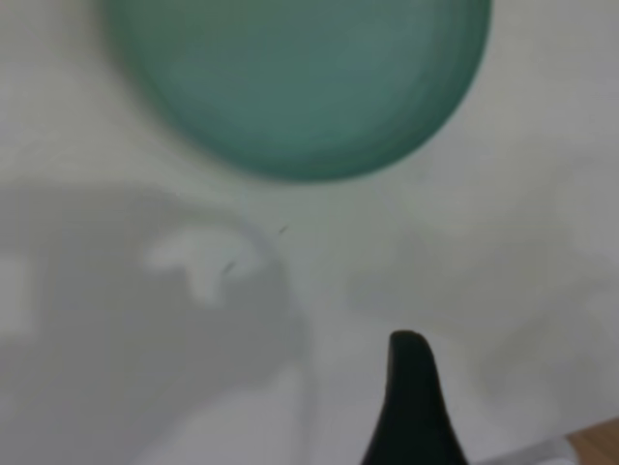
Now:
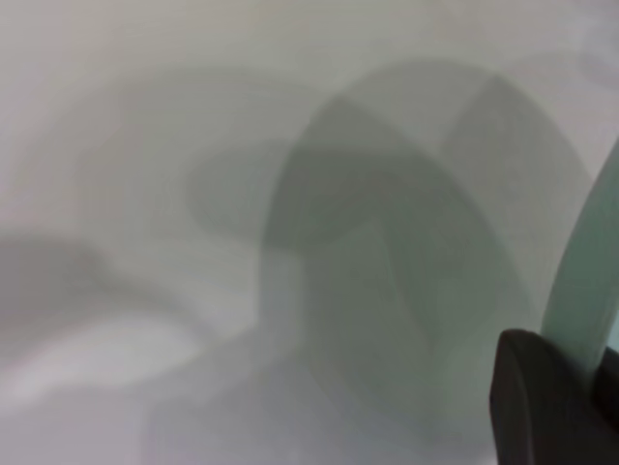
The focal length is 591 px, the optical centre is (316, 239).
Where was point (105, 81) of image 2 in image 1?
out of view
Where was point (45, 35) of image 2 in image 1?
out of view
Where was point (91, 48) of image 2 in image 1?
out of view
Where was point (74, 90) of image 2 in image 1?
out of view
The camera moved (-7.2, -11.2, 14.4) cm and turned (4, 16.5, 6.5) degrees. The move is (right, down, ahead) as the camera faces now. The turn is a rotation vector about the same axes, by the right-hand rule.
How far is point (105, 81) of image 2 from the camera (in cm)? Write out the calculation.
In image 1: out of view, so can't triangulate
Depth by eye ~ 14.8 cm
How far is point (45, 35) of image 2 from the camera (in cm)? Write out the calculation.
In image 1: out of view, so can't triangulate
Depth by eye ~ 14.0 cm
